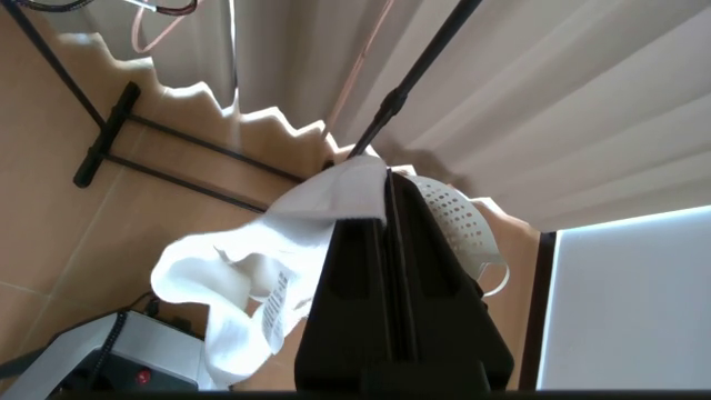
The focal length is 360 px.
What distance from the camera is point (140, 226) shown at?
1.185m

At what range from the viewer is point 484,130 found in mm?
1053

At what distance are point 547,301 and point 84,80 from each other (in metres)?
1.934

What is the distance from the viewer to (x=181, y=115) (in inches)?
51.76

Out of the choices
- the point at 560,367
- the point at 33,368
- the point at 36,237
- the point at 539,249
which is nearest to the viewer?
the point at 33,368

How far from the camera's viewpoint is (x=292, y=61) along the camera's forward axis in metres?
1.027

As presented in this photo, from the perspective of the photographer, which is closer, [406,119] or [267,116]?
[406,119]

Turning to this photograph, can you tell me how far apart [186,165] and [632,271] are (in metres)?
1.560

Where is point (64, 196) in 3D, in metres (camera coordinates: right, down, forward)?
(-0.923, -0.023, 1.141)

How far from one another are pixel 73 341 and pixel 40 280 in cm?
35.6

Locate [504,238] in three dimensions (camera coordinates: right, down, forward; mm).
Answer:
(666, 156, 1577)

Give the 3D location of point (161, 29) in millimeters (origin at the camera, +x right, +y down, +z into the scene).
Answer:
(-543, -493, 1010)

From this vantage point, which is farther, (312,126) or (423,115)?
(312,126)

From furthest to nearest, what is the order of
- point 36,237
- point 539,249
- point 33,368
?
point 539,249
point 36,237
point 33,368

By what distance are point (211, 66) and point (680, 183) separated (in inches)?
54.71

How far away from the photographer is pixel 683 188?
3.229ft

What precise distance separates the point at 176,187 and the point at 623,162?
1379 mm

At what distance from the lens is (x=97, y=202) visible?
1.164 m

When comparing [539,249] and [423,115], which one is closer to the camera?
[423,115]

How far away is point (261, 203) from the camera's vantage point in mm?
1313

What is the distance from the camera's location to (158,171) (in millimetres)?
1235

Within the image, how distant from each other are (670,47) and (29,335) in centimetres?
168.3

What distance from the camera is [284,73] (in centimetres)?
111.6
